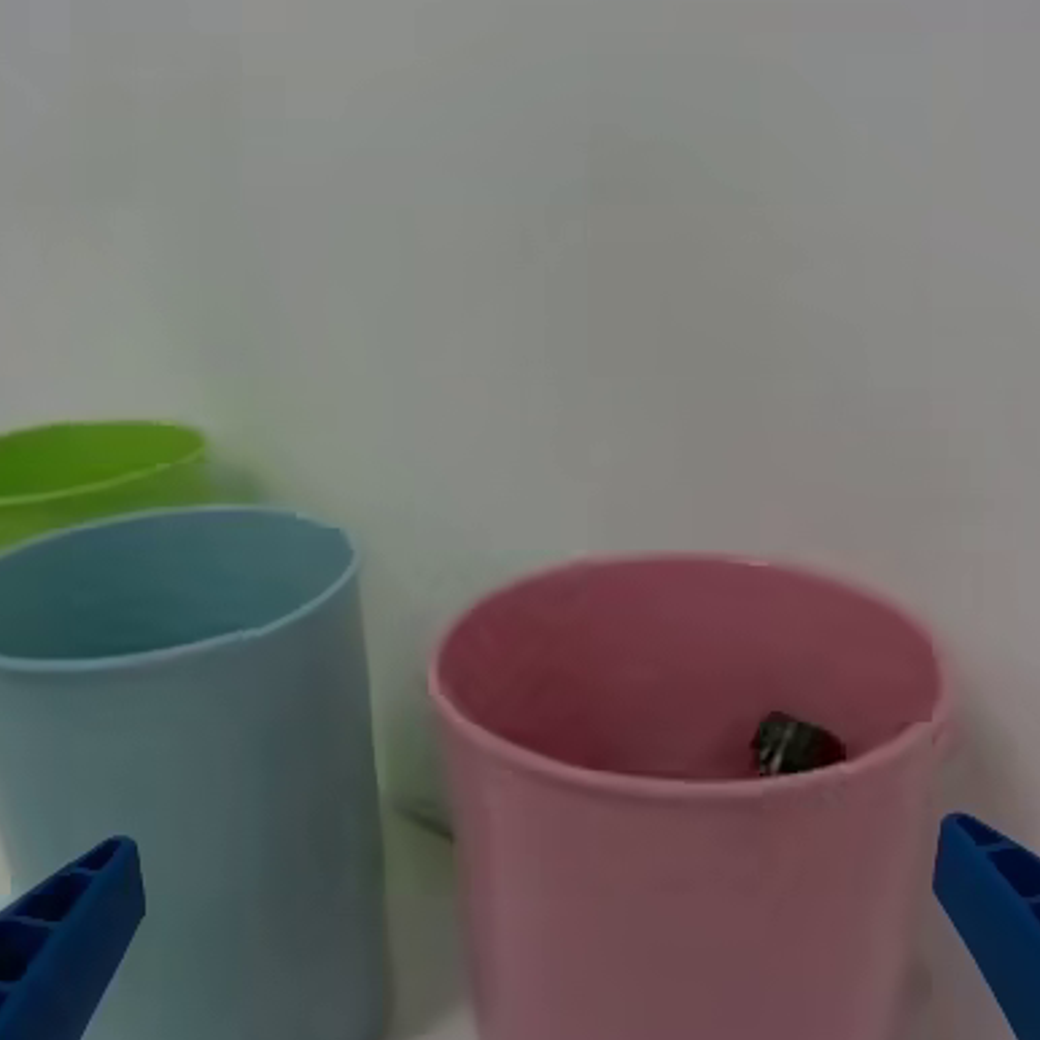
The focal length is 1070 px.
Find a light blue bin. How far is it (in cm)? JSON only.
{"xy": [219, 696], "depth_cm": 36.2}
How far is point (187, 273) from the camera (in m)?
0.63
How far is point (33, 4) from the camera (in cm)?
65.7
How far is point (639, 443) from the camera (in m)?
0.44
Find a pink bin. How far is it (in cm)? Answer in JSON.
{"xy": [685, 1019], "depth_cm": 30.0}
